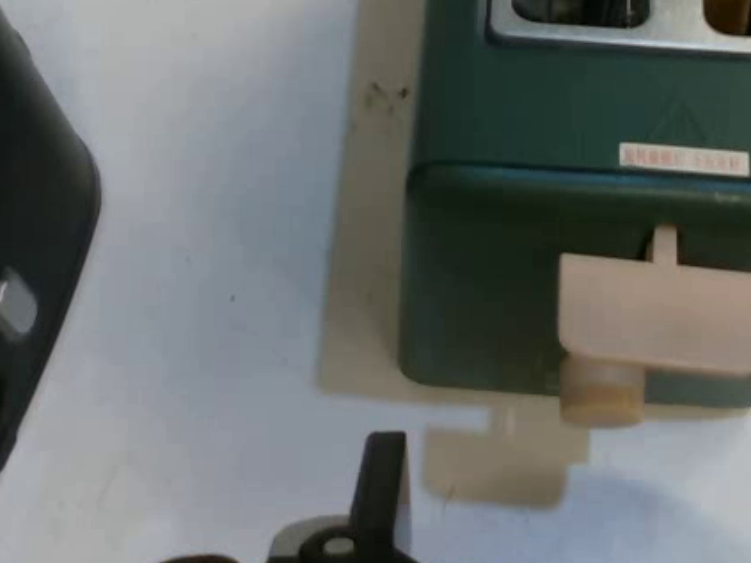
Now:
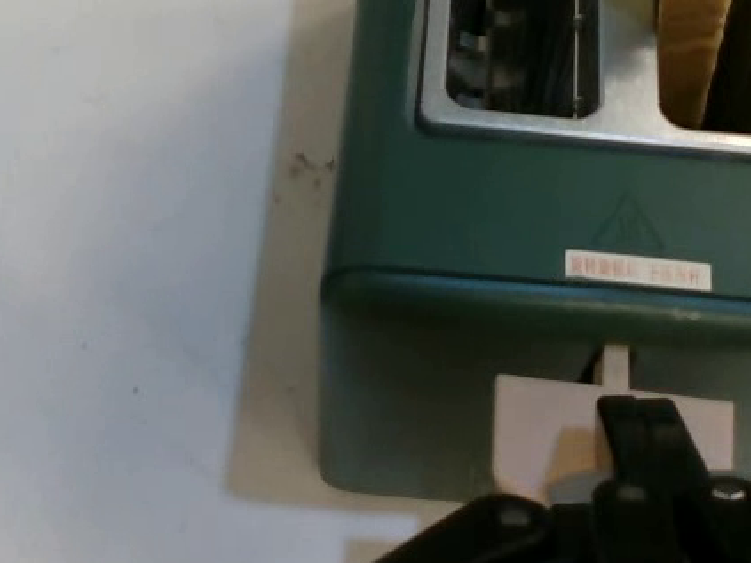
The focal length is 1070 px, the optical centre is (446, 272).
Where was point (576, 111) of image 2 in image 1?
[628, 23]
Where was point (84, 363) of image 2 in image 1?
[187, 275]
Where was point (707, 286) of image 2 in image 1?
[745, 172]
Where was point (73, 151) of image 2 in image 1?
[168, 86]
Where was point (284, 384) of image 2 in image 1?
[365, 292]
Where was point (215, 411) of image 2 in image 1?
[304, 316]
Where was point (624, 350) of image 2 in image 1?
[672, 231]
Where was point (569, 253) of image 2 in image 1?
[622, 145]
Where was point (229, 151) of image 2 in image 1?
[308, 83]
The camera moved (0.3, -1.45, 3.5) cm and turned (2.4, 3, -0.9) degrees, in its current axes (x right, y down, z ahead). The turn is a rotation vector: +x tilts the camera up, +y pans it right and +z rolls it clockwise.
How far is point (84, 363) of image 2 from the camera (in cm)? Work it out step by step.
In image 1: (187, 275)
Lens distortion: small
Without the rotation = (187, 275) rotated by (-2.4, -3, 0.9) degrees = (126, 316)
Parallax in y = 316 - 363 = -47 px
Pixels from centre = 316 - 272 = 44 px
Depth = (focal length * move down - pixels from centre * move ahead) / parallax = (1070 * (-1.45) - 44 * 3.5) / (-47) = (-1551.5 - 154) / (-47) = -1705.5 / (-47) = 36.3 cm
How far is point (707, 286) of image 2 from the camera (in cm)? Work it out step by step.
In image 1: (745, 172)
Lens distortion: small
Without the rotation = (745, 172) rotated by (-2.4, -3, 0.9) degrees = (686, 222)
Parallax in y = 222 - 286 = -64 px
Pixels from centre = 222 - 272 = -50 px
Depth = (focal length * move down - pixels from centre * move ahead) / parallax = (1070 * (-1.45) - (-50) * 3.5) / (-64) = (-1551.5 - (-175)) / (-64) = -1376.5 / (-64) = 21.5 cm
